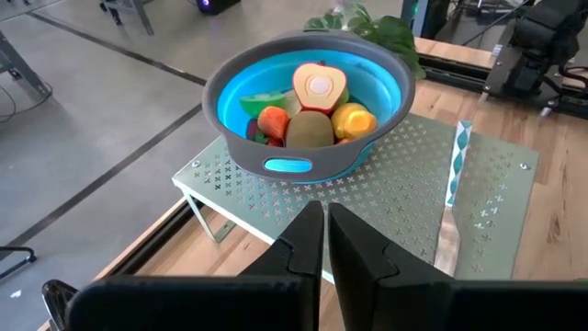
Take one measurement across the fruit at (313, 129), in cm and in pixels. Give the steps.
Real span ≈ 4.3 cm
Edges: (288, 129), (332, 129)
Span in pixels = 332 - 288 = 44 px
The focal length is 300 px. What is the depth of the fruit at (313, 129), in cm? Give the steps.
Distance from the camera = focal length * real span / span in pixels = 300 * 4.3 / 44 = 29.3 cm
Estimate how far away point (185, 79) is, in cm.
241.5
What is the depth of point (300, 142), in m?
0.282
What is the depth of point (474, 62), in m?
0.684
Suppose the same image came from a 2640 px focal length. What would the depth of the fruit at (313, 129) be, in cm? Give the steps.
Distance from the camera = focal length * real span / span in pixels = 2640 * 4.3 / 44 = 258.0 cm
